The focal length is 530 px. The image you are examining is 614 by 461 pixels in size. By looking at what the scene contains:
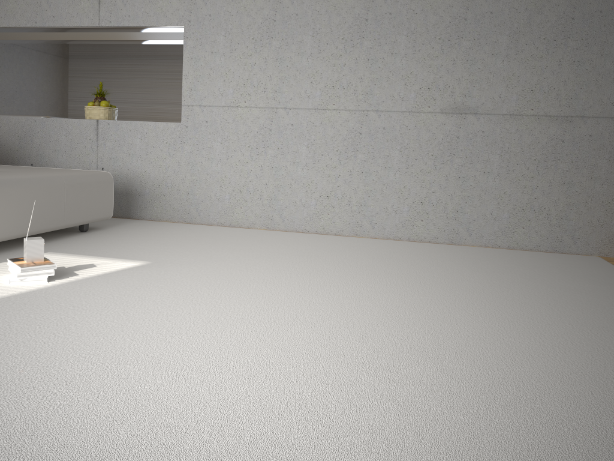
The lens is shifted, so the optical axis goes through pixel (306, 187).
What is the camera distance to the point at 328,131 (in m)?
5.01

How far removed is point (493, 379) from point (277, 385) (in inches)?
31.2

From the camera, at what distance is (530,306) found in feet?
9.58

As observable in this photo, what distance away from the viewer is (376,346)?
221 centimetres

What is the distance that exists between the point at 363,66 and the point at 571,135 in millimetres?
1902

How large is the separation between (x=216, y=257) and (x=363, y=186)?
172 cm

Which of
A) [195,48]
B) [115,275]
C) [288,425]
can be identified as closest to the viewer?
[288,425]

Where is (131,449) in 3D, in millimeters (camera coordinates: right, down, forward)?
(-461, 688, 1394)

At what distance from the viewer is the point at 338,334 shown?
2343 millimetres

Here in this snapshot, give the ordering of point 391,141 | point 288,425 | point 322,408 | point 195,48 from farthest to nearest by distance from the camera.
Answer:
point 195,48, point 391,141, point 322,408, point 288,425

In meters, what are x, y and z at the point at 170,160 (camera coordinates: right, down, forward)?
(-1.38, -0.28, 5.38)

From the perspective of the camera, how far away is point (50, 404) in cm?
161

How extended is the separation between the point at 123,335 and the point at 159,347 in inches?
8.1

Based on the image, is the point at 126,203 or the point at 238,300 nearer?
the point at 238,300

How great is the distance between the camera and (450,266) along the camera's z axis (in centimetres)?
386

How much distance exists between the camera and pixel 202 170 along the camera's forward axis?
209 inches

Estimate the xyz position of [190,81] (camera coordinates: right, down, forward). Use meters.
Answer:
(-1.16, -1.06, 5.28)

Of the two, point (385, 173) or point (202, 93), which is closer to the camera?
point (385, 173)

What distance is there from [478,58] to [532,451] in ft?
12.5

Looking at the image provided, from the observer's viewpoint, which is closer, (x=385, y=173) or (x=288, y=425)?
(x=288, y=425)

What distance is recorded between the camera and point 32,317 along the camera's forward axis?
7.79ft

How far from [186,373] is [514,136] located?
3748mm

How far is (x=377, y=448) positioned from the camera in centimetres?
145
